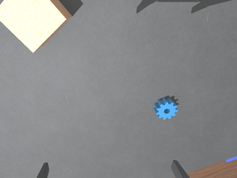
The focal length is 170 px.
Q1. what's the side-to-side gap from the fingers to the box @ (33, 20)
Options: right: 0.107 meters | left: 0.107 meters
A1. left: 0.107 meters

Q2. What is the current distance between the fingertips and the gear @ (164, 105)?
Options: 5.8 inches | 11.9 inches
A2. 11.9 inches

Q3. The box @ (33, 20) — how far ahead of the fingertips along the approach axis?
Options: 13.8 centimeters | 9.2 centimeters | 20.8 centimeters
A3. 20.8 centimeters

